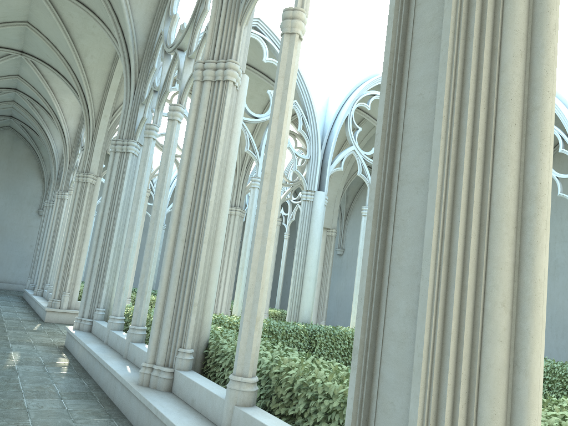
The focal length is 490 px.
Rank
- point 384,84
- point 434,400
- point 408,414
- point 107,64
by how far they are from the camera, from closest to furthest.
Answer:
point 434,400 < point 408,414 < point 384,84 < point 107,64

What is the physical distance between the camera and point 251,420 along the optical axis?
363 centimetres

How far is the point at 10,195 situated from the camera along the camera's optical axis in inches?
942

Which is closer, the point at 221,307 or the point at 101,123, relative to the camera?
the point at 101,123

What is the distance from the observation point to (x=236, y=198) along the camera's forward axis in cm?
1606

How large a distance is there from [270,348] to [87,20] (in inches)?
420

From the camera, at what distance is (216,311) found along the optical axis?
15390 millimetres

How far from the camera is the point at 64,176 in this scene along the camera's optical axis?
17.8 m

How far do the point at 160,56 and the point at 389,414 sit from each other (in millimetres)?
9180

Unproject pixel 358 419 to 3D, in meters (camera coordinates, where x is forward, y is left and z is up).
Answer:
(2.36, -0.36, -0.99)

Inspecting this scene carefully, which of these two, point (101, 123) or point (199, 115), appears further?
point (101, 123)

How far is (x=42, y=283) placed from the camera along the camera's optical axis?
17047 mm

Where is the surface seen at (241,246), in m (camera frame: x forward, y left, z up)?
(30.11, 2.63, -2.05)

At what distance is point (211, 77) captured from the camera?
5.72 meters

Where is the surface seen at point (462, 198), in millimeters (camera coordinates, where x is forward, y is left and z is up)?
(2156, -784, 64)

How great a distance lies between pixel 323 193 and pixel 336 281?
12.6 meters

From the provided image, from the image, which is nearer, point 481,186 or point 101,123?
point 481,186

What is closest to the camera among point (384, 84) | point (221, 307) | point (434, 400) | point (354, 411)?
point (434, 400)

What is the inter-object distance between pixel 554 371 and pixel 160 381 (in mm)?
7586

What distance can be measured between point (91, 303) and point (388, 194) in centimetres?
802

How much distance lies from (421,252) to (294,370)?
2.21m

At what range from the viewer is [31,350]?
8417 mm

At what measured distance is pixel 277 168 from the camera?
4241 millimetres
